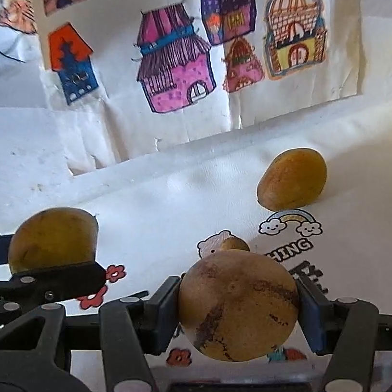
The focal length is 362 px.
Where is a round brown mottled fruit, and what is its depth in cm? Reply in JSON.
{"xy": [238, 308], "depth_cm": 11.3}
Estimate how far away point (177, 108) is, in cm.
37.4
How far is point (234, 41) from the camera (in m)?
0.351
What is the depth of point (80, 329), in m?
0.087
